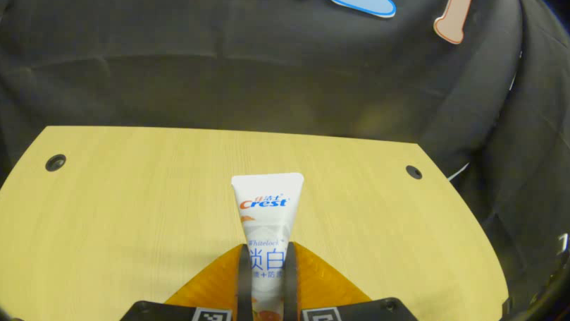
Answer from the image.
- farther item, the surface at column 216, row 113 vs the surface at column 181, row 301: the surface at column 216, row 113
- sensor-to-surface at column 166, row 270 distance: 26.1 centimetres
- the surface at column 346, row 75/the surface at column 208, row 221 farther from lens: the surface at column 346, row 75
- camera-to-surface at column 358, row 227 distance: 41.3 centimetres
